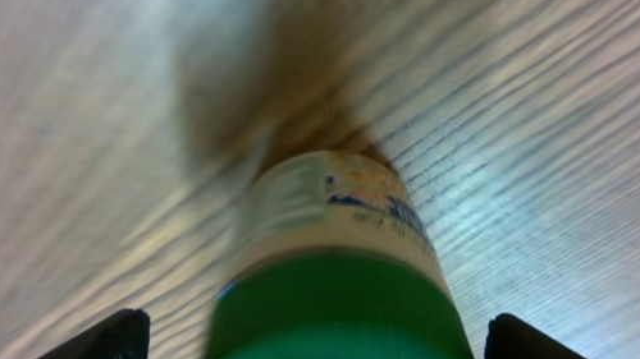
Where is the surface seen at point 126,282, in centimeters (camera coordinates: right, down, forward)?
(-8.3, 4.4, 17.6)

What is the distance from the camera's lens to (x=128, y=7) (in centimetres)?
12.7

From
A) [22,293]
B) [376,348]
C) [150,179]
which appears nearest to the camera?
[376,348]

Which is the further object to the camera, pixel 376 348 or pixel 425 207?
pixel 425 207

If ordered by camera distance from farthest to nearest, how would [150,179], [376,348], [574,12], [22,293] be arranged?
[22,293] → [150,179] → [574,12] → [376,348]

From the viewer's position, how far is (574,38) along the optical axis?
0.132 metres

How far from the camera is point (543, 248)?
0.170m

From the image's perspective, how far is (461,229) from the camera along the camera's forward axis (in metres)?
0.165

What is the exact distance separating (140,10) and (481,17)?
106 mm

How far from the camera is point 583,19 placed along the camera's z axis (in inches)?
5.11

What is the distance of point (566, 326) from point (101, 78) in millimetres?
219

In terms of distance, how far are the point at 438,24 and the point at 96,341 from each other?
4.86 inches

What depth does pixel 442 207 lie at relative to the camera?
0.161 meters

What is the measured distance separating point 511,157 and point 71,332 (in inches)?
8.04

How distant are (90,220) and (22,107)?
0.047 meters

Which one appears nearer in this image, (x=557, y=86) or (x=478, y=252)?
(x=557, y=86)

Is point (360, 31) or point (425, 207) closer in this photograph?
point (360, 31)

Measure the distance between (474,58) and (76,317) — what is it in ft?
0.643

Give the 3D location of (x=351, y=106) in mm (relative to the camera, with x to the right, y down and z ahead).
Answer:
(11, -25, 142)

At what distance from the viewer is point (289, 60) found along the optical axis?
0.135 metres

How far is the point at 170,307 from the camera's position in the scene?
18.3 centimetres

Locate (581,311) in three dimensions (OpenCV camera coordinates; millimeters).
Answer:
(119, 60, 187)

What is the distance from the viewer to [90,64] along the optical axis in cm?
13.4
